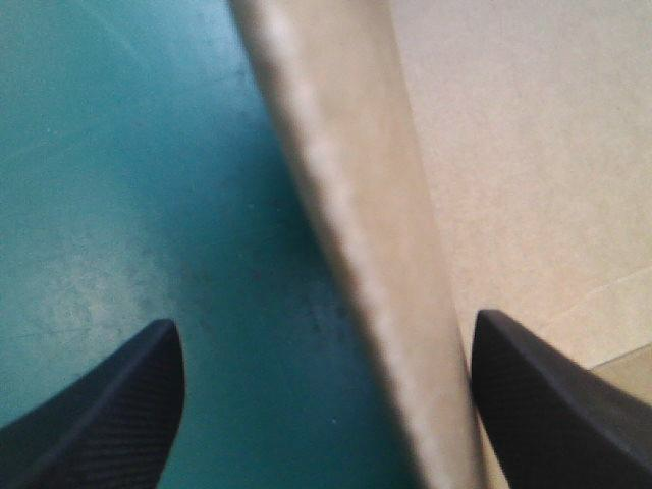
Estimate the camera's range to point [57, 145]. Give it in centimetres. Return JSON. Answer: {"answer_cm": 18.3}
I'd like to know the distance between point [323, 446] and point [479, 349]. Give it in centimetres. Return JSON. Answer: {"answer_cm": 12.3}
checking depth order, point [157, 50] or point [323, 446] nearer the camera? Return JSON. Answer: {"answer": "point [157, 50]"}
point [468, 332] or point [479, 349] nearer to camera
Return JSON. Answer: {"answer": "point [479, 349]"}
Compare the depth of point [149, 335] and point [228, 74]. Which is farther? Return JSON. Answer: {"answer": "point [228, 74]"}
how far is it point [57, 145] to point [468, 332]
Give it in centimetres. Return JSON. Answer: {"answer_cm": 16.4}
In three-dimensional space, how far apart are point [149, 335] and point [228, 74]? Give it in centimetres. Return JSON. Answer: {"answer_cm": 11.0}
